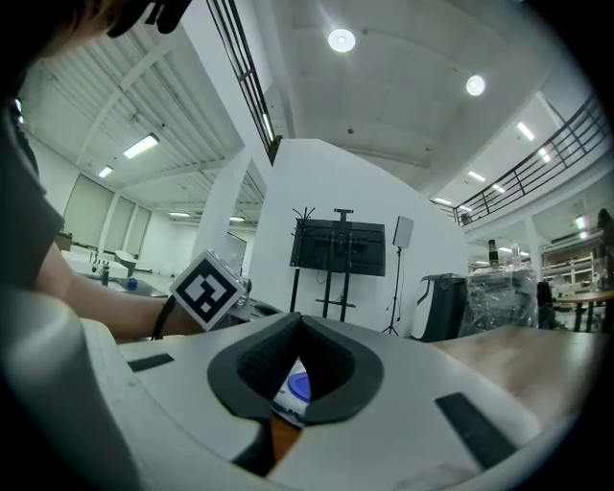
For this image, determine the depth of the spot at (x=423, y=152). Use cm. That's 397.9 centimetres.
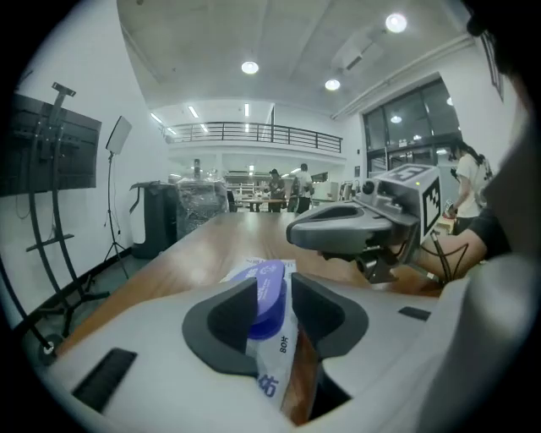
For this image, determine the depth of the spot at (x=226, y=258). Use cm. That's 27.7 centimetres.
